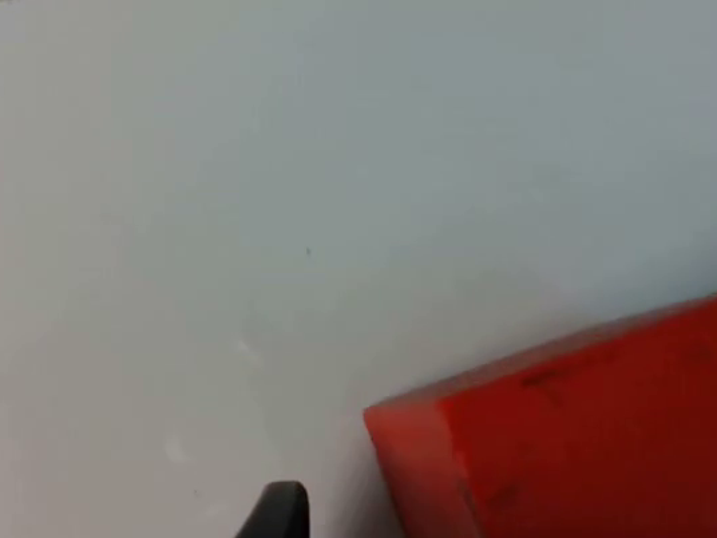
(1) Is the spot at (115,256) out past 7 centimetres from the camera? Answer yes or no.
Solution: Yes.
